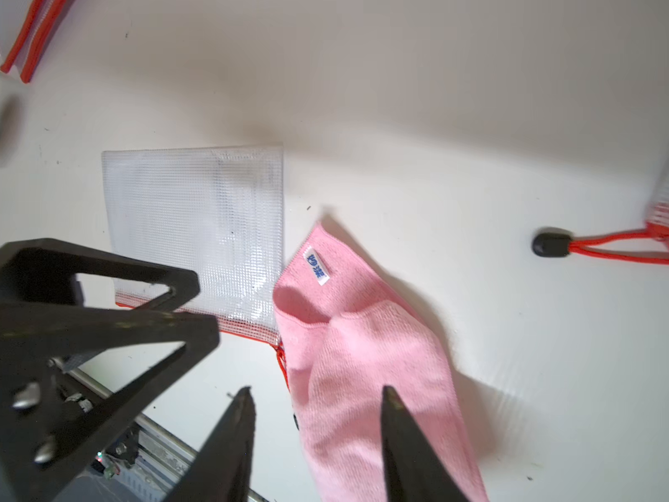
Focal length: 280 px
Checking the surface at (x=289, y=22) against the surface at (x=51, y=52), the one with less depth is the surface at (x=289, y=22).
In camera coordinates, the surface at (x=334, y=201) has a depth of 0.226 m.
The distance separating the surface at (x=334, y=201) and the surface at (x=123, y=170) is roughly 0.240 m.
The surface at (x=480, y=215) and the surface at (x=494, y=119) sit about 0.057 m from each other.
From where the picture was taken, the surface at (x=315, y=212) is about 0.232 m away.
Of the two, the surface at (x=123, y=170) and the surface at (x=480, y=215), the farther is the surface at (x=123, y=170).
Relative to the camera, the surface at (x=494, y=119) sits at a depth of 0.189 m.
